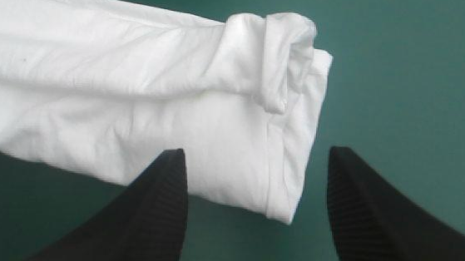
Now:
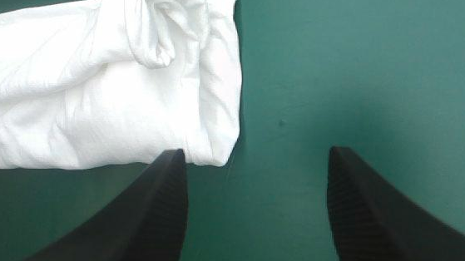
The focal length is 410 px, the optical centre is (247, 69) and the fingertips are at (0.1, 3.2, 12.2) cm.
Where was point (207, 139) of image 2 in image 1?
[286, 194]
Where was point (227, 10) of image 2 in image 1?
[324, 69]
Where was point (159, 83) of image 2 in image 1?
[252, 124]
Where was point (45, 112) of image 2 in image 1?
[101, 114]
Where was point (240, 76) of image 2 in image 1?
[313, 137]
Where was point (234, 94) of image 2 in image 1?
[305, 152]
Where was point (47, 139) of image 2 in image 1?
[95, 143]
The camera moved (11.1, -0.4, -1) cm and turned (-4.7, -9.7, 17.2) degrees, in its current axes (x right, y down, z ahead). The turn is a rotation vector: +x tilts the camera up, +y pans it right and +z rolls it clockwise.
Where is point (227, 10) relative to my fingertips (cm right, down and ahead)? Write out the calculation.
Match in image 1: (324, 69)
Lens distortion: small
Without the rotation = (324, 69) rotated by (4.7, 9.7, -17.2) degrees = (390, 0)
Disparity in x = 390 − 227 = 163 px
Pixels from centre = 390 − 247 = 143 px
Depth = (focal length × move right − pixels from centre × move ahead) / disparity = (410 × 11.1 − 143 × (-1)) / 163 = (4551 − (-143)) / 163 = 4694 / 163 = 28.8 cm
Right of the camera = (x − centre x) × depth / focal length = (227 − 247) × 28.8 / 410 = -1.4 cm
Down from the camera = (y − centre y) × depth / focal length = (10 − 69) × 28.8 / 410 = -4.1 cm
Offset = (right, down, depth) − fingertips = (-1.4, -4.1, 28.8) − (0.1, 3.2, 12.2) = (-1.5, -7.3, 16.6) cm
Between the fingers? no
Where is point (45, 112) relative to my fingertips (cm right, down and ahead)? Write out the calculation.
Match in image 1: (101, 114)
Lens distortion: small
Without the rotation = (101, 114) rotated by (4.7, 9.7, -17.2) degrees = (189, 108)
Disparity in x = 189 − 45 = 144 px
Pixels from centre = 189 − 247 = -58 px
Depth = (focal length × move right − pixels from centre × move ahead) / disparity = (410 × 11.1 − (-58) × (-1)) / 144 = (4551 − 58) / 144 = 4493 / 144 = 31.2 cm
Right of the camera = (x − centre x) × depth / focal length = (45 − 247) × 31.2 / 410 = -15.4 cm
Down from the camera = (y − centre y) × depth / focal length = (112 − 69) × 31.2 / 410 = 3.3 cm
Offset = (right, down, depth) − fingertips = (-15.4, 3.3, 31.2) − (0.1, 3.2, 12.2) = (-15.5, 0.1, 19.0) cm
Between the fingers? no
